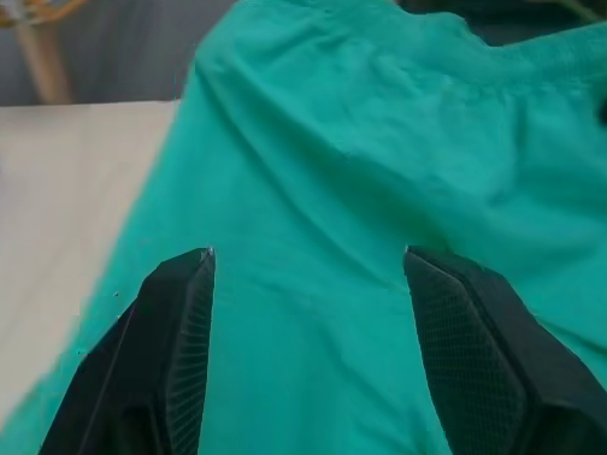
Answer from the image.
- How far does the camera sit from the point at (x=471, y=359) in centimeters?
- 7.5 cm
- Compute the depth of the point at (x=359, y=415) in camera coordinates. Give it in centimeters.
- 20.7 cm
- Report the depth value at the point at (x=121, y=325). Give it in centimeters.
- 7.1 cm
